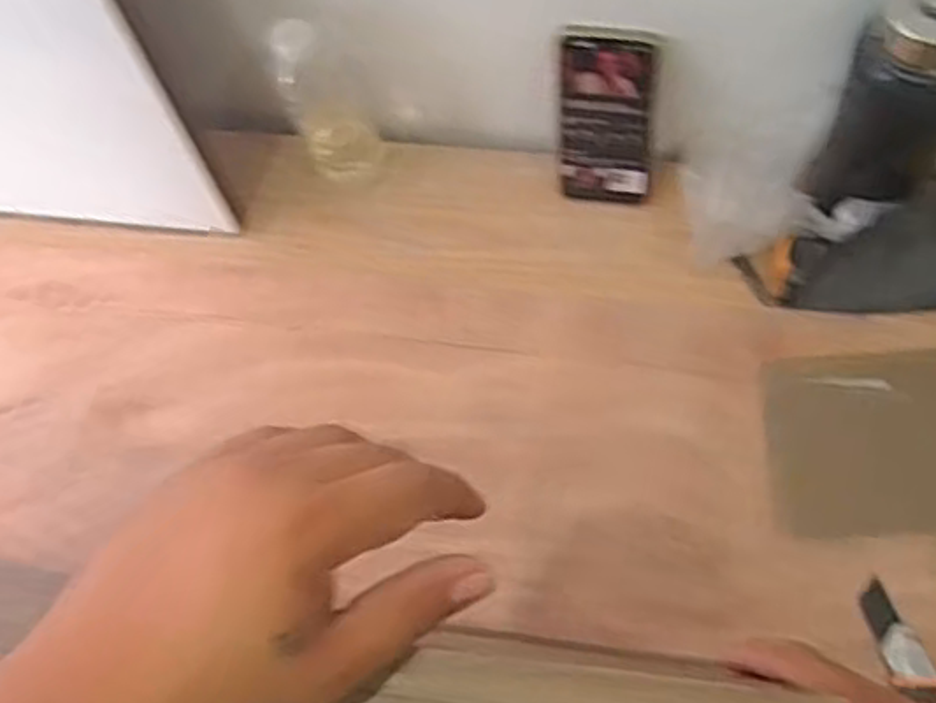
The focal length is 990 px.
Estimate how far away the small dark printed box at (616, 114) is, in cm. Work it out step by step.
Edges: (611, 28), (596, 200)
Physical size: about 14.1 cm
Size in the image = sqrt((611 - 596)^2 + (200 - 28)^2) = 173 px
Distance from the camera = focal length * physical size / size in the image = 990 * 14.1 / 173 = 80.7 cm
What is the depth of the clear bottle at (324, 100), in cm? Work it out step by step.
Edges: (280, 19), (366, 180)
Physical size: about 15.2 cm
Size in the image = sqrt((366 - 280)^2 + (180 - 19)^2) = 183 px
Distance from the camera = focal length * physical size / size in the image = 990 * 15.2 / 183 = 82.2 cm
